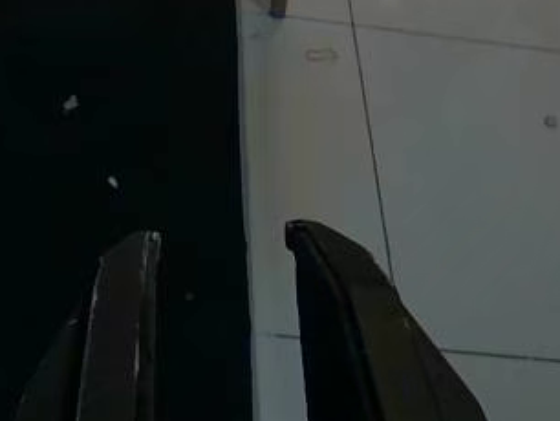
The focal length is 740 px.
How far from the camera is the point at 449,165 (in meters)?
1.082

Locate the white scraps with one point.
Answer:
(72, 103)

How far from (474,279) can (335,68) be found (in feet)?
1.219

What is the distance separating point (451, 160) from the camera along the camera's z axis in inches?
42.91

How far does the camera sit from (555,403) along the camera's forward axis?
3.019 ft

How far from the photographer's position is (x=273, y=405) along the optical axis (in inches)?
32.80

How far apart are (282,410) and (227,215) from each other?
0.249 meters

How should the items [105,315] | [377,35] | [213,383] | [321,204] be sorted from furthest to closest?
[377,35], [321,204], [213,383], [105,315]

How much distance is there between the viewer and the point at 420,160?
107.8 centimetres

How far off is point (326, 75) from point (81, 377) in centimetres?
108.2

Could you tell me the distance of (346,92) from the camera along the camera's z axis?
1.124 metres

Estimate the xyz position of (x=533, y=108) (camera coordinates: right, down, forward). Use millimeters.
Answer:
(372, -154, 1186)

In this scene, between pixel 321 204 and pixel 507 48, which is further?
pixel 507 48

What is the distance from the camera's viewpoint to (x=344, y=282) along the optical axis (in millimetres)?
92

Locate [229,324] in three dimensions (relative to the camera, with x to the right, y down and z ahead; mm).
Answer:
(-60, 130, 872)

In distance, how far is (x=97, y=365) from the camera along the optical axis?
78 millimetres

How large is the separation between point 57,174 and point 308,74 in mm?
412

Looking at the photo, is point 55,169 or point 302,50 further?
point 302,50
